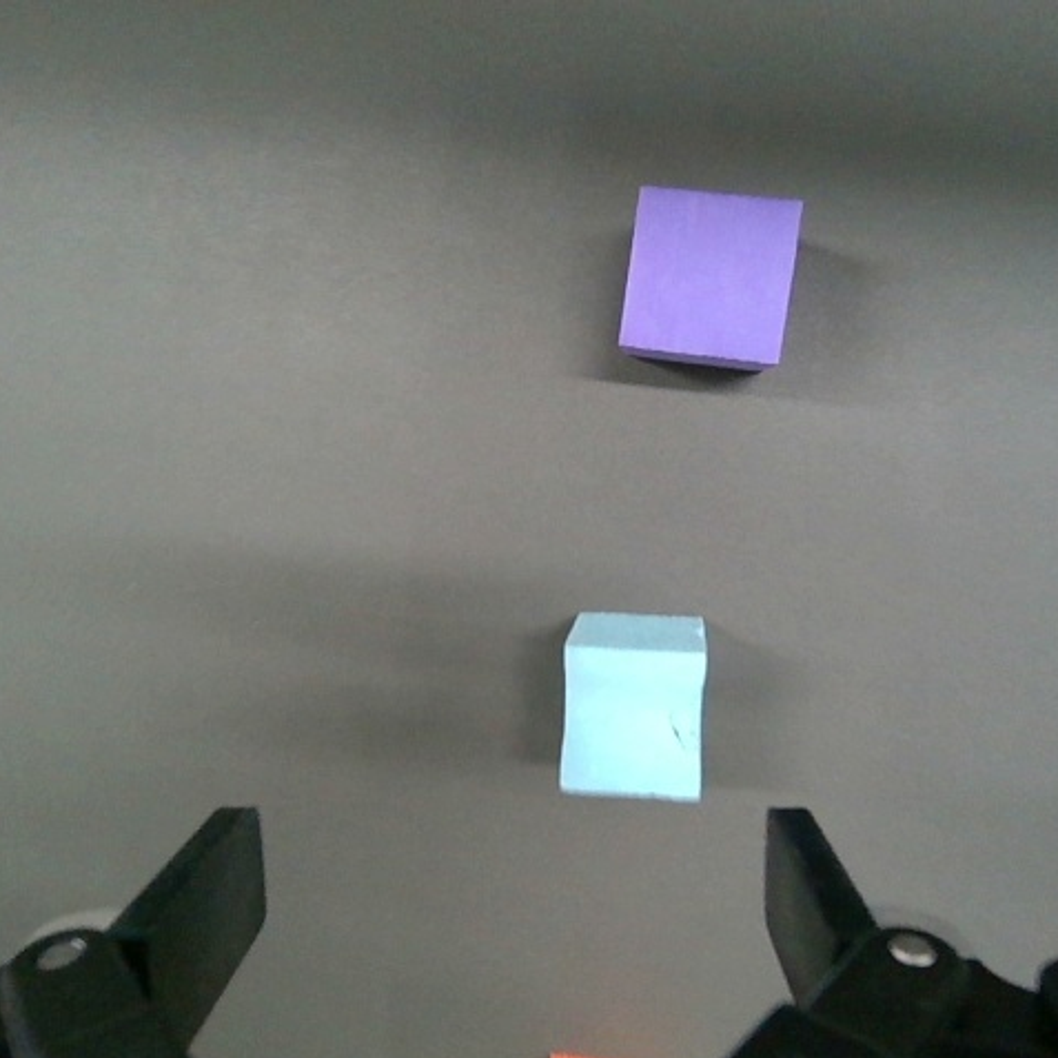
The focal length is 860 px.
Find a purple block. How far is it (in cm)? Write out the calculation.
Position in the image: (713, 253)
Edge pixels: (698, 362), (722, 193)
Size in the image = sqrt((722 - 698)^2 + (362 - 193)^2) = 171 px
Physical size ≈ 6.1 cm
Depth = focal length * physical size / size in the image = 860 * 6.1 / 171 = 30.7 cm
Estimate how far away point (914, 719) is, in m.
0.39
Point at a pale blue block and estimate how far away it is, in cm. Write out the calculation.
Position in the image: (633, 666)
Edge pixels: (566, 703), (699, 708)
Size in the image = sqrt((699 - 566)^2 + (708 - 703)^2) = 133 px
Physical size ≈ 5.3 cm
Depth = focal length * physical size / size in the image = 860 * 5.3 / 133 = 34.3 cm
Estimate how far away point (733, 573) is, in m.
0.39
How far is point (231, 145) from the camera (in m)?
0.40
